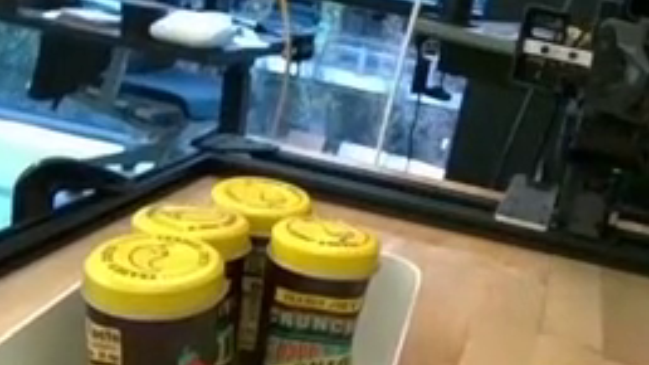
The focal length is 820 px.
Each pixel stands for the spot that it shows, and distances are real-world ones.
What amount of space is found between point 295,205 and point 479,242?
1.187ft

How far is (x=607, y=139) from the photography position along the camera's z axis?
69.3 centimetres

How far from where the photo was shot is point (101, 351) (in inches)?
12.16

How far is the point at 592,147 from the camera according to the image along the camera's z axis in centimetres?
69.9

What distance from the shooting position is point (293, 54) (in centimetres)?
257.8

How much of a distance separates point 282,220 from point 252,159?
442mm

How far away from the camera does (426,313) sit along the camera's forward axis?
0.570 metres

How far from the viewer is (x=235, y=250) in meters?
0.362

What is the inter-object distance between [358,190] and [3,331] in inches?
14.99

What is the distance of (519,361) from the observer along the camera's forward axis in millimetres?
515

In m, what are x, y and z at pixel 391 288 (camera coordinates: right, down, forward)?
(0.037, 0.057, 0.436)

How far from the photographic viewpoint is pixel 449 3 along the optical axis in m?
1.189

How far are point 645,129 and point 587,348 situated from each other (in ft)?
0.734

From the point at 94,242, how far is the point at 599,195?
423 mm

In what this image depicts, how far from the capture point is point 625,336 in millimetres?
570

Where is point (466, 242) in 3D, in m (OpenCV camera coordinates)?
(0.129, 0.054, 0.728)

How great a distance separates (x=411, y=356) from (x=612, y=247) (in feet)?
1.000

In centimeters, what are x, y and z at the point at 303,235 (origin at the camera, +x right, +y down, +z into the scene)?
(-0.8, 2.4, 36.5)
